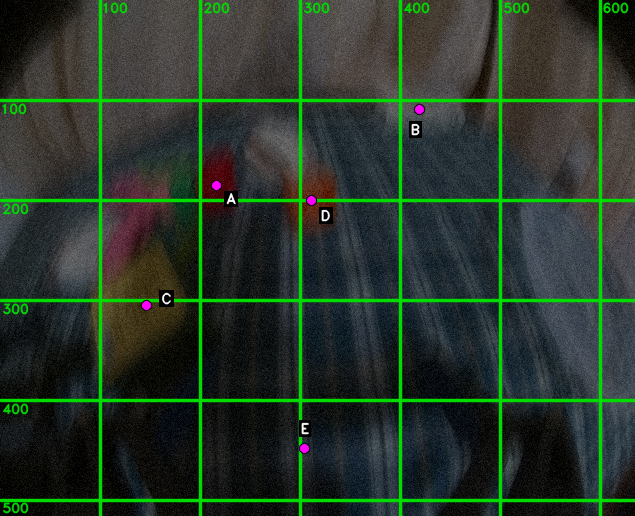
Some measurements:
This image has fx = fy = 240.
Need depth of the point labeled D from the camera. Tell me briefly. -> That's 150 millimeters.
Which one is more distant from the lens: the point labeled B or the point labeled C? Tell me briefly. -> The point labeled B is farther.
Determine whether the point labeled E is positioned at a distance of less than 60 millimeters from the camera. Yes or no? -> No.
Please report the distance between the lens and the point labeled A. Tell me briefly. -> I'd say 169 millimeters.
